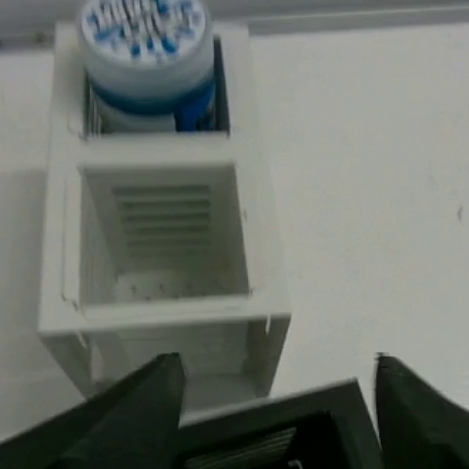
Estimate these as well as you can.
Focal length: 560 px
From the end effector fingertips to the blue-capped jar it is 0.191 m.
Relative to the gripper, the white organiser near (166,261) is on the left.
To be level with the white organiser, the gripper must still advance 0.166 m.
